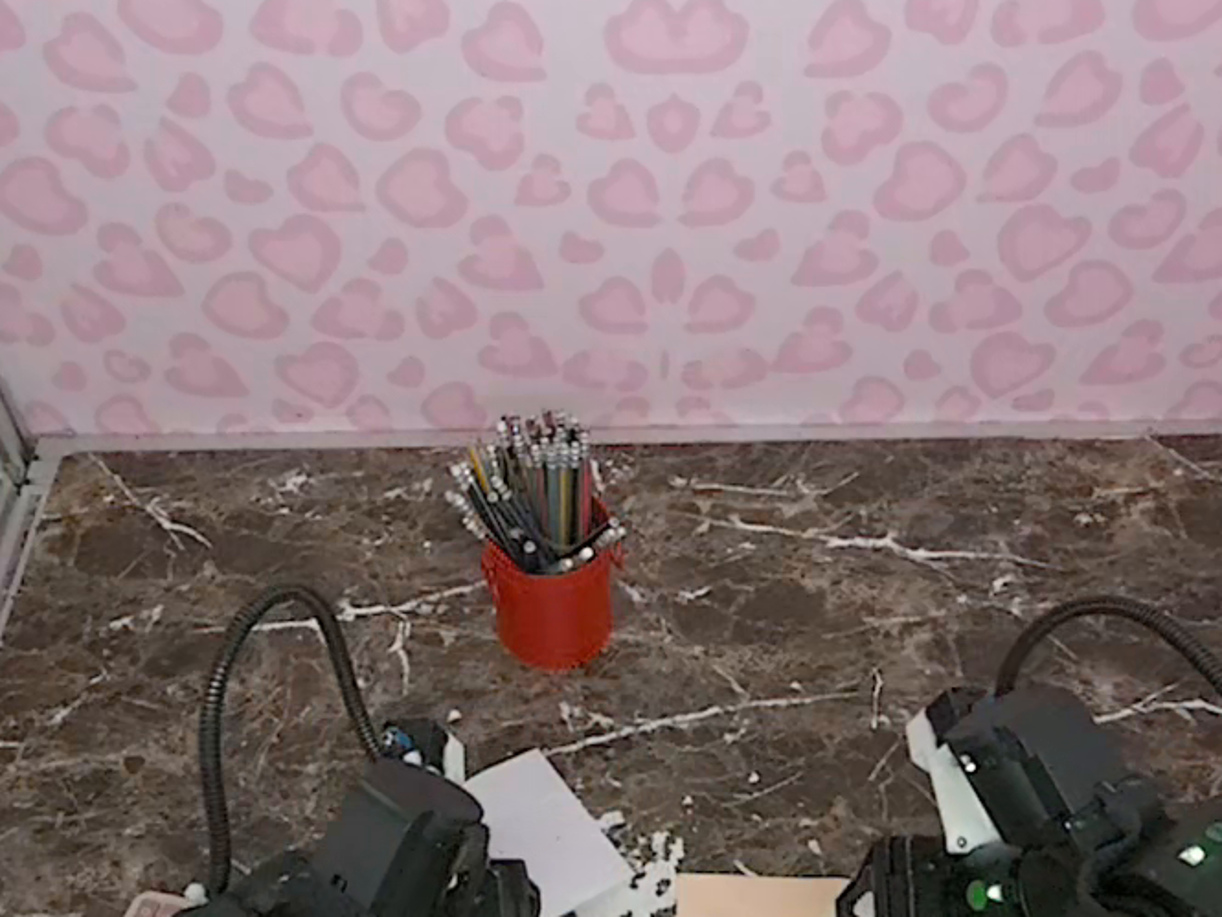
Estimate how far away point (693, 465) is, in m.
1.216
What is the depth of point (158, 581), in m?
1.134
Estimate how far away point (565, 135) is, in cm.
104.4
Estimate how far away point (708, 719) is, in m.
1.045
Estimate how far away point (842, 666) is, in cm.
107.9
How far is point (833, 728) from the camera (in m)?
1.043
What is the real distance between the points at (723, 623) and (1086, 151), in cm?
46.0
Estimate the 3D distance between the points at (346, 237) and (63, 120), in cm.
22.4
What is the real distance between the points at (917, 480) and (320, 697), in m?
0.543
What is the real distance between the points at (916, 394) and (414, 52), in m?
0.534
